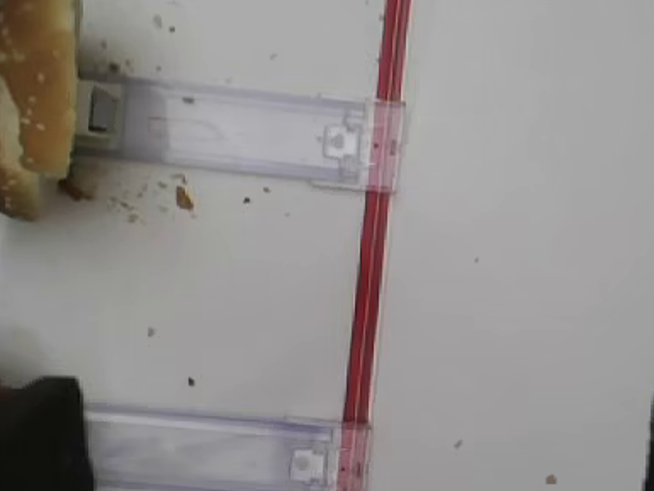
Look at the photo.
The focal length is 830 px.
pixel (192, 140) distance from lens (m) = 0.347
depth of pixel (101, 158) (m) = 0.347
3D distance between pixel (352, 388) and pixel (101, 158) (m) = 0.141
pixel (11, 479) distance to camera (m) = 0.099
